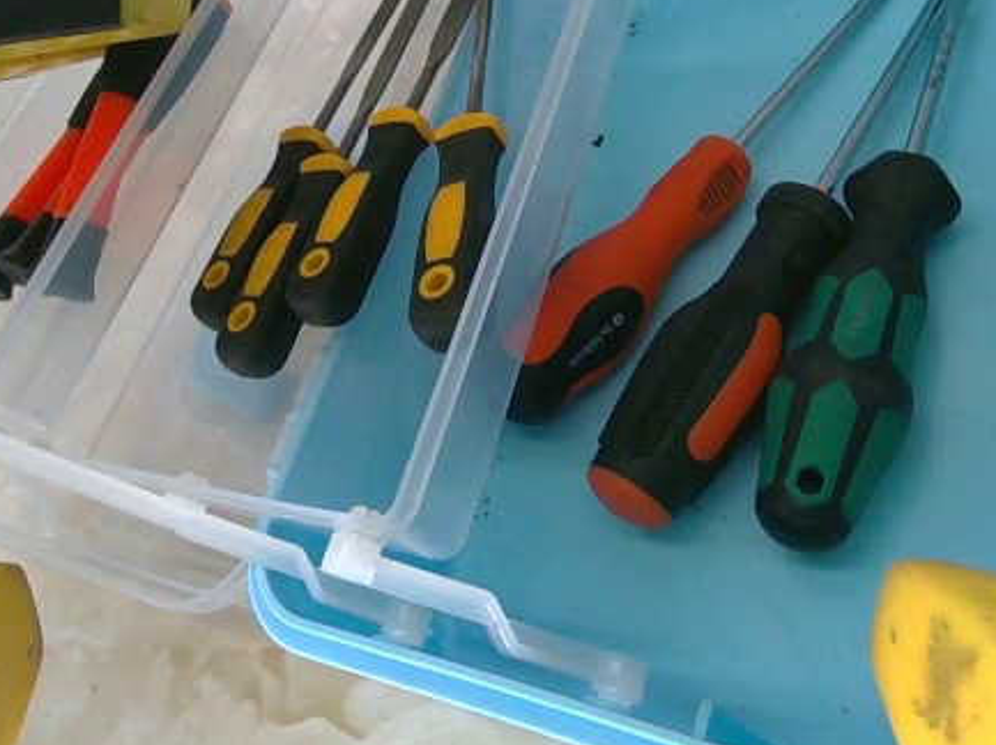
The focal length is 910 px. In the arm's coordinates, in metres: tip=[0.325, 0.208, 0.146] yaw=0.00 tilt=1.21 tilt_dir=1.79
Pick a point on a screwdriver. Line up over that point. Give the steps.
Screwdriver: at (843, 382)
Where the gripper would land: (664, 737)
Gap right in the picture ≈ 0.038 m
Gap up in the picture ≈ 0.073 m
Picture right, in the arm's axes = (cos(yaw), sin(yaw)) = (cos(0.00), sin(0.00)) = (1.000, 0.000)
Picture up, in the arm's axes = (-sin(yaw), cos(yaw)) = (0.000, 1.000)
Move = gap right × picture right + gap up × picture up = 0.038 × (1.000, 0.000) + 0.073 × (0.000, 1.000) = (0.038, 0.073) m
New position = tip + move = (0.325, 0.208) + (0.038, 0.073) = (0.363, 0.281) m
Length of the move = √(0.038² + 0.073²) = 0.082 m
Lined up already (within 0.02 m)? 0.082 ≥ 0.02, so no
